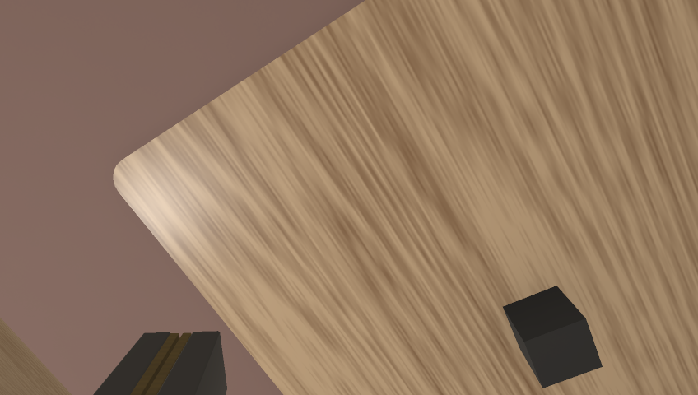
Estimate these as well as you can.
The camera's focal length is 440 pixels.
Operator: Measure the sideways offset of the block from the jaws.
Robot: Right 125 mm.
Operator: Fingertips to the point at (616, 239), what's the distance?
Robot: 195 mm.
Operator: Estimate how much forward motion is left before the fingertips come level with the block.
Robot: 81 mm.
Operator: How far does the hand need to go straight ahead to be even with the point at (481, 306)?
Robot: 108 mm.
